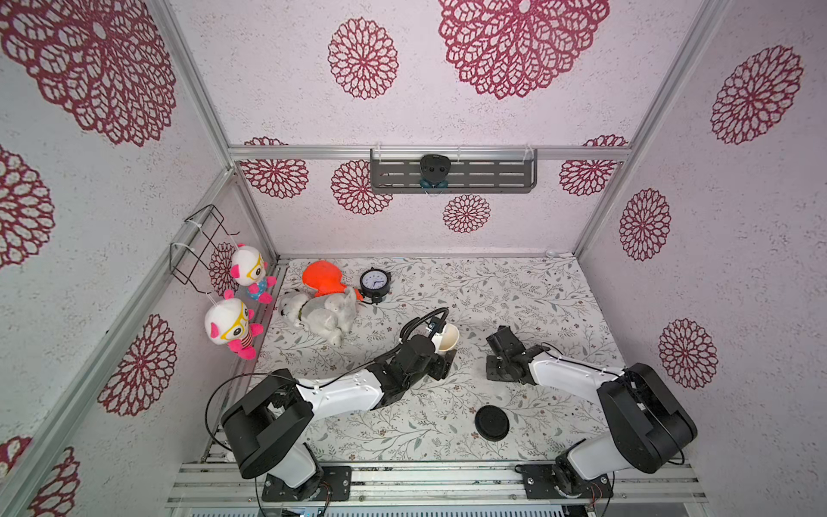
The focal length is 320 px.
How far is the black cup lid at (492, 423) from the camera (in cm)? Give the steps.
True size: about 9.5 cm
Endpoints: (474, 423), (509, 423)
Apparent size = 509 - 474 = 35 px
Depth = focal length * true size / apparent size = 320 * 9.5 / 35 = 86.9 cm
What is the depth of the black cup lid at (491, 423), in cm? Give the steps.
True size: about 9.1 cm
Endpoints: (491, 405), (491, 441)
Apparent size = 441 - 405 = 36 px
Depth = focal length * true size / apparent size = 320 * 9.1 / 36 = 80.9 cm
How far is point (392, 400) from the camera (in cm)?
64.4
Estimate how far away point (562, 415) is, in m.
0.864
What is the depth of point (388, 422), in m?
0.849
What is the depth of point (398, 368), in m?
0.660
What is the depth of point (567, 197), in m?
1.094
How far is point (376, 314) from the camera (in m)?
1.075
